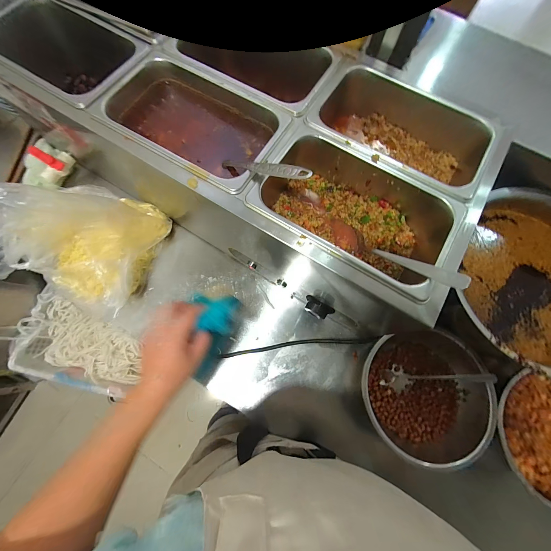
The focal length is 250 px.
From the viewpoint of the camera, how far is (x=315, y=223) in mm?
405

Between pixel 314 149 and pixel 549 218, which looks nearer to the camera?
pixel 314 149

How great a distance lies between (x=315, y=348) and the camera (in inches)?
19.71

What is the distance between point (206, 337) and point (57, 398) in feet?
4.78

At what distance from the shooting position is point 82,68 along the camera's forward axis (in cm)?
52.4

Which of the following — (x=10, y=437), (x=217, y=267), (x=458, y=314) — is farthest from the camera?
(x=10, y=437)

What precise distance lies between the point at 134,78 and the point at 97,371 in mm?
781

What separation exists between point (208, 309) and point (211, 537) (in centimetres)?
22.6

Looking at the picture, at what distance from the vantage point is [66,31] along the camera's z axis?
0.48 meters

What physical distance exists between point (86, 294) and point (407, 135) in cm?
63.7

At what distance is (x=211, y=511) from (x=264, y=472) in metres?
0.06

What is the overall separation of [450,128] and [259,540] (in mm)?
576

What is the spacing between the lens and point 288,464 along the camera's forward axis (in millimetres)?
254

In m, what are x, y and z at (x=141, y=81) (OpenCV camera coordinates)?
(-0.207, -0.300, 0.393)

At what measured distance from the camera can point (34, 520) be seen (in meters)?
0.23

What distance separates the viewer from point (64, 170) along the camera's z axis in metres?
0.55

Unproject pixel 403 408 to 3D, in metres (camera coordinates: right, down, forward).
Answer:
(0.232, 0.241, 0.463)

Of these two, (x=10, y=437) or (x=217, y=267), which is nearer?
(x=217, y=267)

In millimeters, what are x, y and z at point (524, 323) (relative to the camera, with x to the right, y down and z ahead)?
(418, 81, 428)

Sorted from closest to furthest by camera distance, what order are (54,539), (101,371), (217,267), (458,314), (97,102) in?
(54,539), (97,102), (458,314), (217,267), (101,371)

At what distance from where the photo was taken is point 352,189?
0.41m

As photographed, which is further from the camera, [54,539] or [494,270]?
[494,270]

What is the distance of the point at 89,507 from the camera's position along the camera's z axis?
240 millimetres
